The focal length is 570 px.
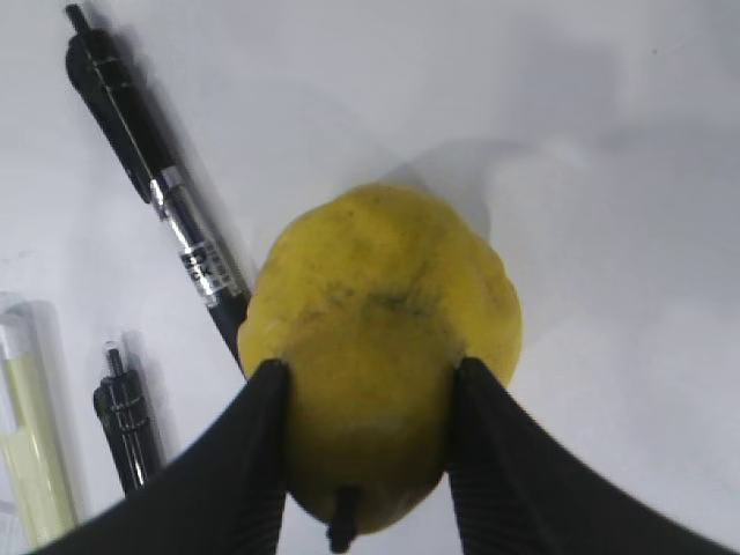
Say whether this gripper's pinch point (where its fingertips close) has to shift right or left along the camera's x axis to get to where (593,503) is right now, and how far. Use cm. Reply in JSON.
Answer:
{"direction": "right", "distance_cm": 2.8}

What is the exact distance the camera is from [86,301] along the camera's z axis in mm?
186

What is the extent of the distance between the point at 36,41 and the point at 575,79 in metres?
0.16

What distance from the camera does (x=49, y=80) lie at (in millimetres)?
173

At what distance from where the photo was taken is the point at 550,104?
16.5 centimetres

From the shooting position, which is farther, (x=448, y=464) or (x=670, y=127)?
(x=670, y=127)

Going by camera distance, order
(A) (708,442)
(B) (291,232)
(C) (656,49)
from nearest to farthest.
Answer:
1. (B) (291,232)
2. (C) (656,49)
3. (A) (708,442)

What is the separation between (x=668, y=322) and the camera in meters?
0.17

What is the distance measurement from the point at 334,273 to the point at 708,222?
119mm

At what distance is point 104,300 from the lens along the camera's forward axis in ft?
0.61

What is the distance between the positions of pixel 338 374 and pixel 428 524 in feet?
0.39

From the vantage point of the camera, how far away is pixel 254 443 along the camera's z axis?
8.5 cm

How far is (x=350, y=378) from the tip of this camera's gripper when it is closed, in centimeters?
2.2

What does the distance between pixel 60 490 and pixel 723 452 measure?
0.714 ft

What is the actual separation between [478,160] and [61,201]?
5.11 inches

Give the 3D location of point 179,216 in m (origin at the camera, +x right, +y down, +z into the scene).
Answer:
(-0.058, -0.012, 0.171)

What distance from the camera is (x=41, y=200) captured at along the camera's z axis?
0.18 meters

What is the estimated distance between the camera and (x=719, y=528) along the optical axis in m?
0.19

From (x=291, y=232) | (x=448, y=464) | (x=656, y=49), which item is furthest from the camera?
(x=656, y=49)

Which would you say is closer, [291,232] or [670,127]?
[291,232]

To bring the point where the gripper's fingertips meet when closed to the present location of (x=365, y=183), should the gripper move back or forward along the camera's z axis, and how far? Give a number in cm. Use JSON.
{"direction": "forward", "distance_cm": 5.2}

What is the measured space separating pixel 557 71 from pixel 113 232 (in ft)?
0.47

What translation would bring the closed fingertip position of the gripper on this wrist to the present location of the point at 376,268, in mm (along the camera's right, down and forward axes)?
(2, -23, -5)

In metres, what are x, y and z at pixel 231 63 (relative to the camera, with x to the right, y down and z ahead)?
(-0.041, -0.057, 0.168)

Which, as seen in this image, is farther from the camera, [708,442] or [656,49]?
[708,442]

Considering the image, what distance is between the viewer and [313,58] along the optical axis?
167 millimetres

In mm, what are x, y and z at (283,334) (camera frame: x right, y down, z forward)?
(-18, 16, 116)
